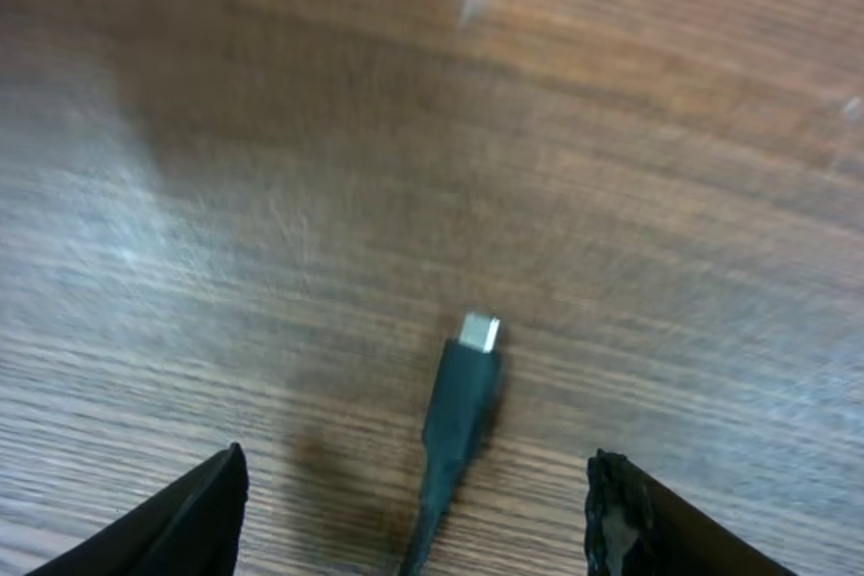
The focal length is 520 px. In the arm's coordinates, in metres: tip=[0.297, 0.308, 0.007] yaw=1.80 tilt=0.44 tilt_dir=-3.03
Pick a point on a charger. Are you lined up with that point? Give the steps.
Charger: at (458, 420)
Going straight down, the gripper lands at: (415, 451)
Error right in the image ≈ 0.009 m
Error up in the image ≈ 0.007 m
Image right, in the arm's axes = (cos(yaw), sin(yaw)) = (cos(1.80), sin(1.80)) = (-0.227, 0.974)
Image up, in the arm's axes = (-sin(yaw), cos(yaw)) = (-0.974, -0.227)
Move = error right × image right + error up × image up = 0.009 × (-0.227, 0.974) + 0.007 × (-0.974, -0.227) = (-0.009, 0.007) m
Target = tip + move = (0.297, 0.308) + (-0.009, 0.007) = (0.288, 0.315) m
Distance to move = √((-0.009)² + 0.007²) = 0.011 m
Lined up (within 0.02 m)? 0.011 < 0.02, so yes
